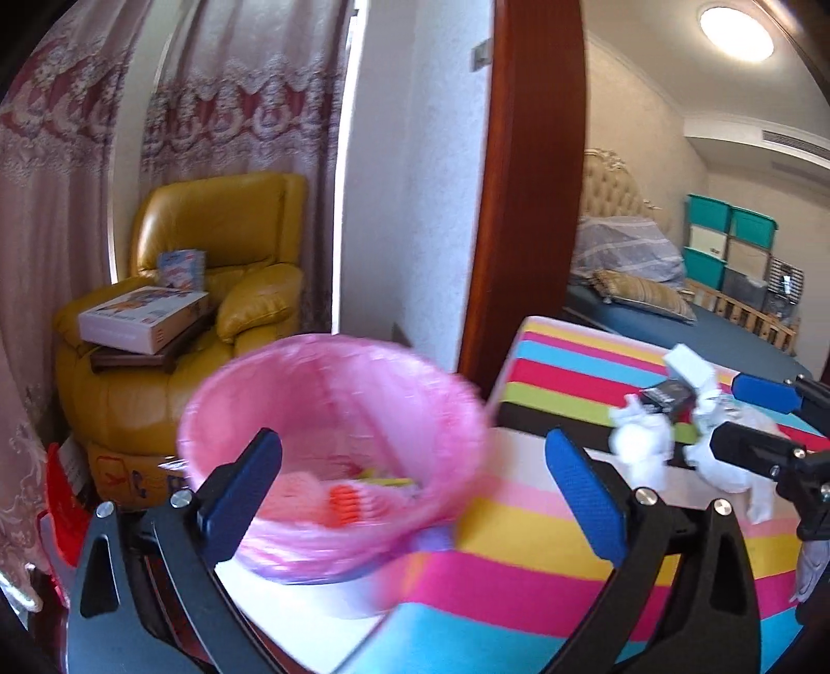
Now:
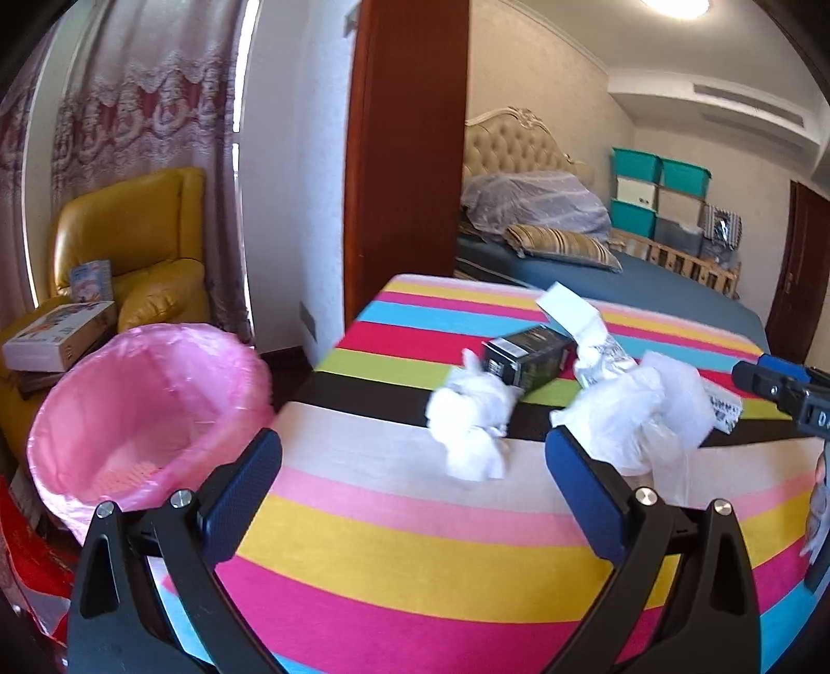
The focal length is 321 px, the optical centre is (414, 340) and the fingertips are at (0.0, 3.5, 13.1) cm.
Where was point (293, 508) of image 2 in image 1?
[534, 517]
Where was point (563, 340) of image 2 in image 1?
[689, 392]
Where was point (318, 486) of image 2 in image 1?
[550, 499]
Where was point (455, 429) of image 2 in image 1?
[639, 455]
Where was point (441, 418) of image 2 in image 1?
[628, 447]
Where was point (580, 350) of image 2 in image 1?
[700, 400]
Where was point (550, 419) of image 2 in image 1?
[683, 452]
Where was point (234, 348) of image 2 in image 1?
[437, 372]
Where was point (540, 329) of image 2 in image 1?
[672, 381]
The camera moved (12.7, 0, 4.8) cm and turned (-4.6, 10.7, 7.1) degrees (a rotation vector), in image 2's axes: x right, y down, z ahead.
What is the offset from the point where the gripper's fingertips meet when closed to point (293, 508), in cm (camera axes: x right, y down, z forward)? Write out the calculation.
Match in image 1: (534, 517)
Lens distortion: too large to triangulate
Depth ≈ 15.6 cm
Right of the camera ≈ -6.9 cm
Down from the camera ≈ 9.6 cm
Offset = (right, down, depth) - fingertips = (-6.9, 9.6, 15.6) - (0.0, 3.5, 13.1) = (-6.9, 6.1, 2.5) cm
Is that point where the fingertips would close? no
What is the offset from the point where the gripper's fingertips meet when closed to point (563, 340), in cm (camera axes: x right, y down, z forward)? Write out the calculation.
Match in image 1: (689, 392)
Lens distortion: too large to triangulate
Depth ≈ 26.7 cm
Right of the camera ≈ 13.4 cm
Down from the camera ≈ 0.0 cm
Offset = (right, down, depth) - fingertips = (13.4, 0.0, 26.7) - (0.0, 3.5, 13.1) = (13.4, -3.5, 13.6) cm
Is that point where the fingertips would close? no
